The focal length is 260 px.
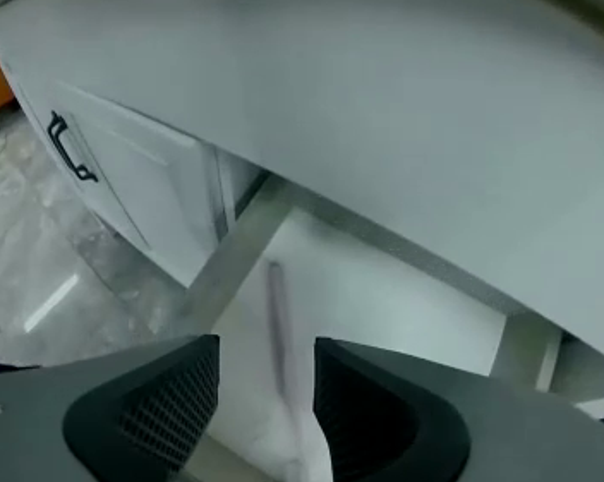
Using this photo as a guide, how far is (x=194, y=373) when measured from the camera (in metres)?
0.080

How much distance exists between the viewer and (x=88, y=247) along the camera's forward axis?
0.768 m

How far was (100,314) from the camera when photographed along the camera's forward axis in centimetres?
68.4

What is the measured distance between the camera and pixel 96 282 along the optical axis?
72.1 cm

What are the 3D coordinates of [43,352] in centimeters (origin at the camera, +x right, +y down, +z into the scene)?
(-86.0, 41.2, 60.6)

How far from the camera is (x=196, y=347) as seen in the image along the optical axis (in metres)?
0.083

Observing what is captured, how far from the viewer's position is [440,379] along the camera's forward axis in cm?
6.1

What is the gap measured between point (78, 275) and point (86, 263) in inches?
2.11

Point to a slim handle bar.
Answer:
(275, 316)

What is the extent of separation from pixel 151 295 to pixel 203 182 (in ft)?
2.367

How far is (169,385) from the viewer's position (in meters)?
0.064

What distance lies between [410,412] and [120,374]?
2.72 inches

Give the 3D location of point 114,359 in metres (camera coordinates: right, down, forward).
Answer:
(-0.050, 0.034, 0.058)

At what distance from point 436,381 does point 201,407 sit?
0.079 meters

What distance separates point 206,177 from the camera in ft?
0.520
